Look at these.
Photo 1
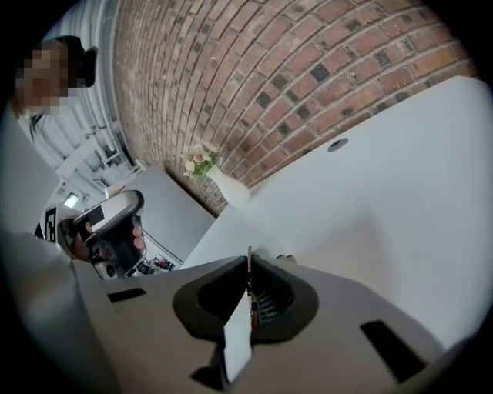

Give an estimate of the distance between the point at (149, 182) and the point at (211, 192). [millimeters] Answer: About 620 millimeters.
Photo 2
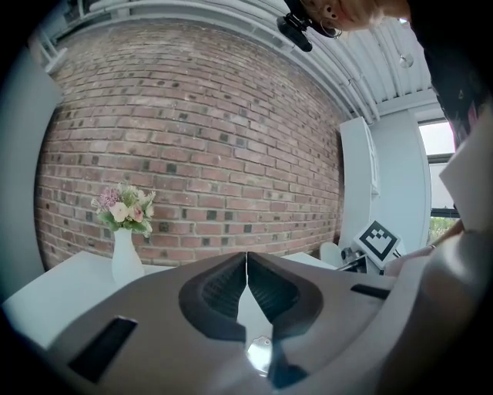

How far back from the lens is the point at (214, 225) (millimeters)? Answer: About 506 millimeters.
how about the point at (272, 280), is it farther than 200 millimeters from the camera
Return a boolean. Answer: False
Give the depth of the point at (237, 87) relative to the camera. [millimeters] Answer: About 537 millimeters.
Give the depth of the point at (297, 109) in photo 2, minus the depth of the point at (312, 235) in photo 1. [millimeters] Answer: 593 millimeters.
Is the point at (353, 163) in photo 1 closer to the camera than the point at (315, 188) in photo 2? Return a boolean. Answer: True
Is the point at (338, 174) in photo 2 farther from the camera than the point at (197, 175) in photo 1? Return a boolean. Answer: True
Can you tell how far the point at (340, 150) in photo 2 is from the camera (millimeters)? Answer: About 1053 millimeters.
